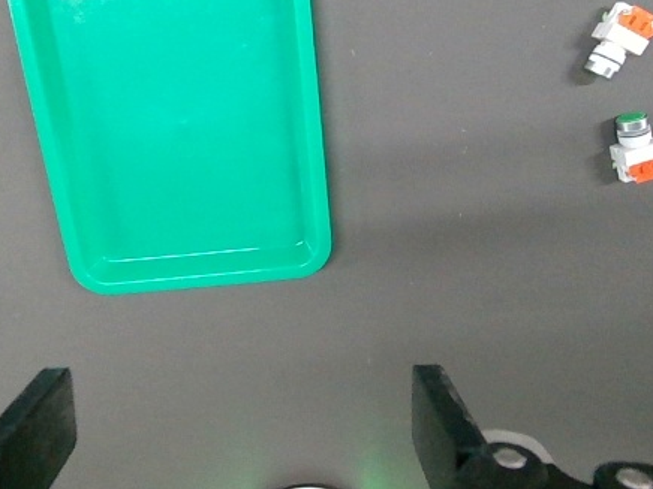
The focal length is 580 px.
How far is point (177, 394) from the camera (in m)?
0.659
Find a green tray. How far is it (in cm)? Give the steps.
Position in the image: (165, 44)
Edges: (36, 127), (317, 95)
Size in the image = sqrt((317 - 36)^2 + (127 - 95)^2) = 283 px
Physical size: about 26.4 cm
Distance from the camera = focal length * physical size / size in the image = 580 * 26.4 / 283 = 54.1 cm
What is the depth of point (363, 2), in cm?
53.0
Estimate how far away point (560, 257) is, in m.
0.602
